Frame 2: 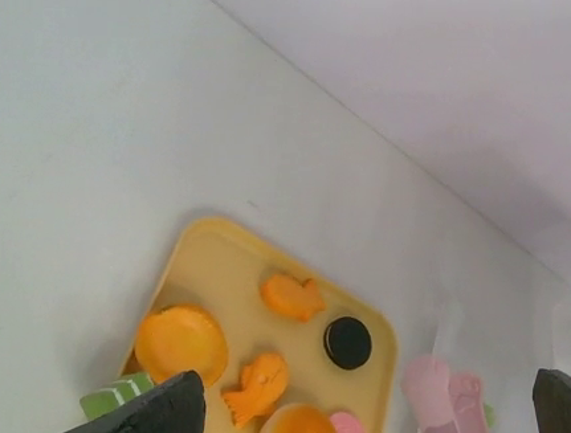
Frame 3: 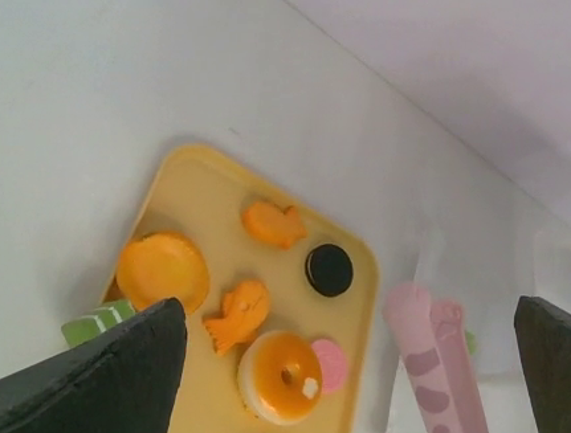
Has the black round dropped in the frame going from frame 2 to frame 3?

no

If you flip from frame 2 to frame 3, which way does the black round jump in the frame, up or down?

up

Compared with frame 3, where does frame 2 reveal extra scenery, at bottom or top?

top

